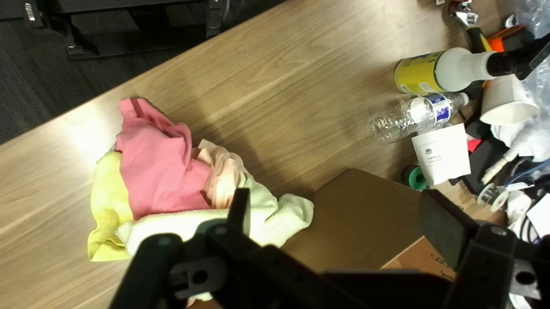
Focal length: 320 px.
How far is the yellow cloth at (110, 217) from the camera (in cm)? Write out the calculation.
Real size ≈ 16.1 cm
Edges: (108, 261), (114, 151)
Size in the image = sqrt((114 - 108)^2 + (261 - 151)^2) = 110 px
Depth = focal length * real size / size in the image = 320 * 16.1 / 110 = 46.8 cm
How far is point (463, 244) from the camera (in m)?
0.124
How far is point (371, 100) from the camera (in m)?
0.606
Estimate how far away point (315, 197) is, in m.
0.599
